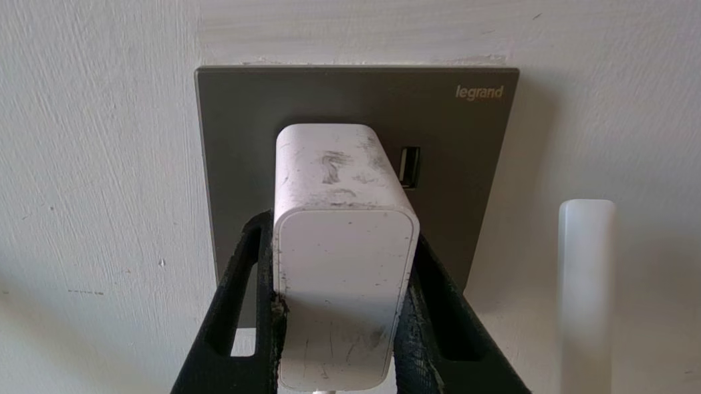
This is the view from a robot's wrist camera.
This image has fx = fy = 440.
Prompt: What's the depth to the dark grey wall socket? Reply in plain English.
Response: From the viewpoint of this photo, the dark grey wall socket is 11.9 centimetres away.

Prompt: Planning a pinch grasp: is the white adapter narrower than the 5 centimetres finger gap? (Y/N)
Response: Y.

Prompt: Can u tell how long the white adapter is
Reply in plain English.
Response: Along its longest axis, the white adapter measures 7.2 centimetres.

